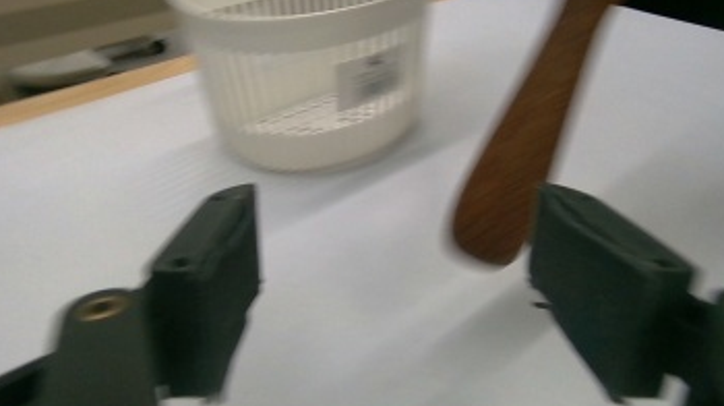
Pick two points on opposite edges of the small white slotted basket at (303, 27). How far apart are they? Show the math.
Real size ≈ 13.6 cm
Opposite edges: (197, 54), (423, 54)
Size in pixels = 423 - 197 = 226 px
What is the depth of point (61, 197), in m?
0.282
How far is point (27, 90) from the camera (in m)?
1.690
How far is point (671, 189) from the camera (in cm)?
26.0
